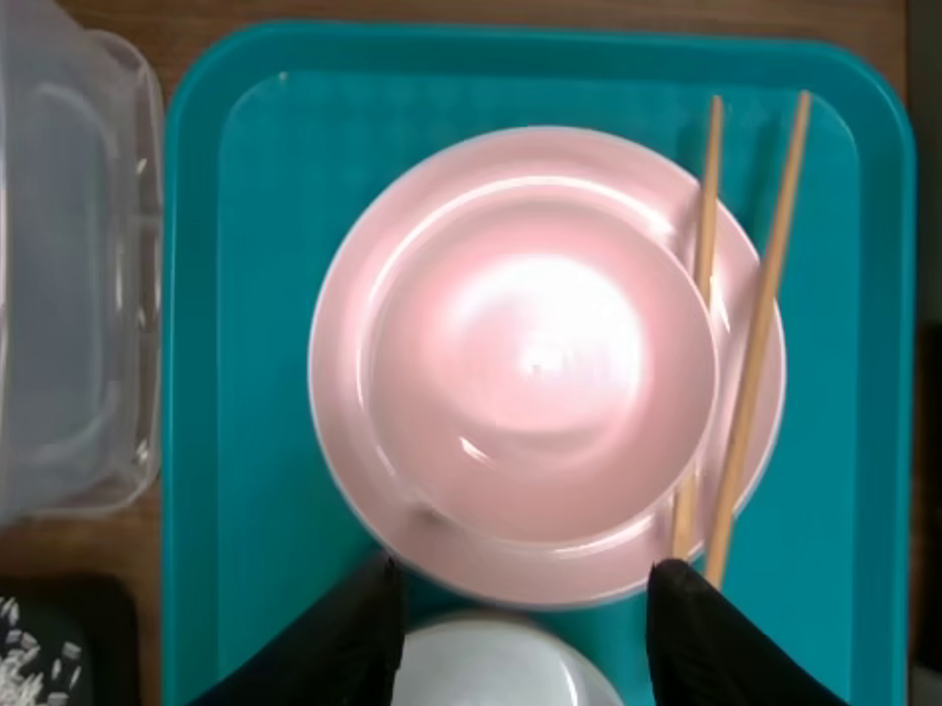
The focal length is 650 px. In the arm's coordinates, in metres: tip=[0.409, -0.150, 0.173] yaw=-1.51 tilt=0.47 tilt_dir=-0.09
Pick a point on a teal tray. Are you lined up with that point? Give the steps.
Teal tray: pixel (318, 102)
Going straight down, the gripper lands at: (493, 445)
Gap right in the picture ≈ -0.074 m
Gap up in the picture ≈ 0.140 m
Picture right, in the arm's axes = (cos(yaw), sin(yaw)) = (cos(-1.51), sin(-1.51)) = (0.061, -0.998)
Picture up, in the arm's axes = (-sin(yaw), cos(yaw)) = (0.998, 0.061)
Move = gap right * picture right + gap up * picture up = -0.074 * (0.061, -0.998) + 0.140 * (0.998, 0.061) = (0.135, 0.082) m
Target = tip + move = (0.409, -0.150) + (0.135, 0.082) = (0.544, -0.068) m
Length of the move = sqrt(0.135^2 + 0.082^2) = 0.158 m
Lined up (within 0.02 m)? 0.158 >= 0.02, so no
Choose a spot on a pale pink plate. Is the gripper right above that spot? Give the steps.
Pale pink plate: pixel (516, 405)
Going straight down, the gripper lands at: (493, 445)
Gap right in the picture ≈ 0.009 m
Gap up in the picture ≈ 0.016 m
Picture right, in the arm's axes = (cos(yaw), sin(yaw)) = (cos(-1.51), sin(-1.51)) = (0.061, -0.998)
Picture up, in the arm's axes = (-sin(yaw), cos(yaw)) = (0.998, 0.061)
Move = gap right * picture right + gap up * picture up = 0.009 * (0.061, -0.998) + 0.016 * (0.998, 0.061) = (0.017, -0.008) m
Target = tip + move = (0.409, -0.150) + (0.017, -0.008) = (0.426, -0.158) m
Length of the move = sqrt(0.017^2 + (-0.008)^2) = 0.019 m
Lined up (within 0.02 m)? 0.019 < 0.02, so yes
